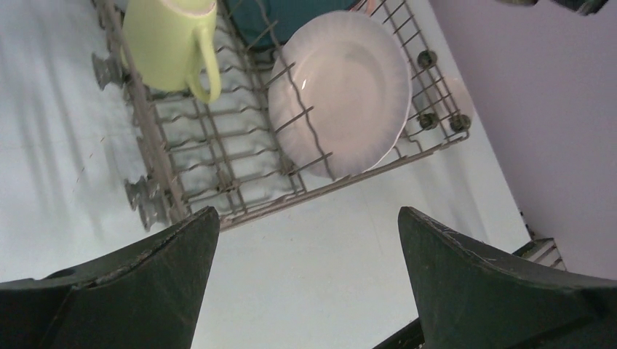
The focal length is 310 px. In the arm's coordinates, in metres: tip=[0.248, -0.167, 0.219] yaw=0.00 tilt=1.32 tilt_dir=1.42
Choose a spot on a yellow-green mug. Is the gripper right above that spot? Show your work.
Yellow-green mug: pixel (171, 40)
Where the gripper would land: (202, 261)
Error right in the image ≈ -0.072 m
Error up in the image ≈ 0.180 m
Image right, in the arm's axes = (cos(yaw), sin(yaw)) = (cos(0.00), sin(0.00)) = (1.000, 0.000)
Image up, in the arm's axes = (-sin(yaw), cos(yaw)) = (0.000, 1.000)
Move = error right × image right + error up × image up = -0.072 × (1.000, 0.000) + 0.180 × (0.000, 1.000) = (-0.072, 0.180) m
Target = tip + move = (0.248, -0.167) + (-0.072, 0.180) = (0.176, 0.013) m
Length of the move = √((-0.072)² + 0.180²) = 0.194 m
Lined up (within 0.02 m)? 0.194 ≥ 0.02, so no
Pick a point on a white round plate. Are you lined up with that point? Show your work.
White round plate: pixel (342, 87)
Where the gripper would land: (202, 261)
Error right in the image ≈ 0.106 m
Error up in the image ≈ 0.188 m
Image right, in the arm's axes = (cos(yaw), sin(yaw)) = (cos(0.00), sin(0.00)) = (1.000, 0.000)
Image up, in the arm's axes = (-sin(yaw), cos(yaw)) = (0.000, 1.000)
Move = error right × image right + error up × image up = 0.106 × (1.000, 0.000) + 0.188 × (0.000, 1.000) = (0.106, 0.188) m
Target = tip + move = (0.248, -0.167) + (0.106, 0.188) = (0.354, 0.021) m
Length of the move = √(0.106² + 0.188²) = 0.216 m
Lined up (within 0.02 m)? 0.216 ≥ 0.02, so no
